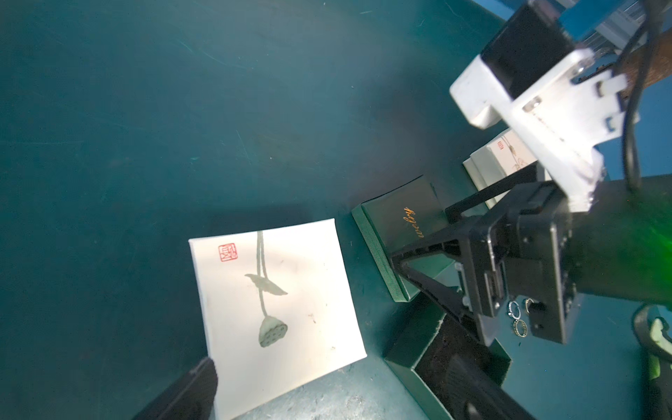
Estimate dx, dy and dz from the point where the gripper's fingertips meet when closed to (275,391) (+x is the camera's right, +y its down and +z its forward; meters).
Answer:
(-0.030, 0.032, 0.027)

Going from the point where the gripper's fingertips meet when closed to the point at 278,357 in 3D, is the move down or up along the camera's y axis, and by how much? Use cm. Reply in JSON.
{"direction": "down", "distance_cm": 1.8}

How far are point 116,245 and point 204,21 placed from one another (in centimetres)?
17.9

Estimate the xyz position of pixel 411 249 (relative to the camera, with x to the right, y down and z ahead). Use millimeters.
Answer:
(53, 18, 158)

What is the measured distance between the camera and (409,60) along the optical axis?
0.947 ft

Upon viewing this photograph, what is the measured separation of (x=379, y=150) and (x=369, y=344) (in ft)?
0.546

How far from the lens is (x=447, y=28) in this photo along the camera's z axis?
1.117 ft

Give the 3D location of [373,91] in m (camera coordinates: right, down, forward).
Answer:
(0.043, -0.131, 0.252)

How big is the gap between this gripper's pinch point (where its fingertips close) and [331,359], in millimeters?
49

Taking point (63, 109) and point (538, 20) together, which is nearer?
point (538, 20)

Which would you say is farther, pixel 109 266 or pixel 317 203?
pixel 317 203

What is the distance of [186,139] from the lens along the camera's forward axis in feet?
0.550

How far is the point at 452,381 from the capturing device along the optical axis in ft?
0.286

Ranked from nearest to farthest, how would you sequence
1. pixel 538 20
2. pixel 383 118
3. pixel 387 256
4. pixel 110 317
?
pixel 538 20 → pixel 110 317 → pixel 387 256 → pixel 383 118

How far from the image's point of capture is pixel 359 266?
19.8 cm

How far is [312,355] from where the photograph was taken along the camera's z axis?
134mm

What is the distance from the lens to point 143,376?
0.130 meters

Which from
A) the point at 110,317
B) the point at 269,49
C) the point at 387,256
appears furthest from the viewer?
the point at 269,49

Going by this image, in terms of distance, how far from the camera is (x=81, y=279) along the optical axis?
0.129 meters

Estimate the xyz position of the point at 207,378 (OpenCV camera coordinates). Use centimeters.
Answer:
(-4.6, 5.4, 8.6)

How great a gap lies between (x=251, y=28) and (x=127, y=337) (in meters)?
0.241

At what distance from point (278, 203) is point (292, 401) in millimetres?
128

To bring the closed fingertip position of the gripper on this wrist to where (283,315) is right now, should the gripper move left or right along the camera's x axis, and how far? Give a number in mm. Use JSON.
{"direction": "left", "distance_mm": 28}

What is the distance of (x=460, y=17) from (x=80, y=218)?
1.655 ft

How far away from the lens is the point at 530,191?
4.86 inches

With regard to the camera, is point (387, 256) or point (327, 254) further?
point (387, 256)

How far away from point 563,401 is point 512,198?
28.7 cm
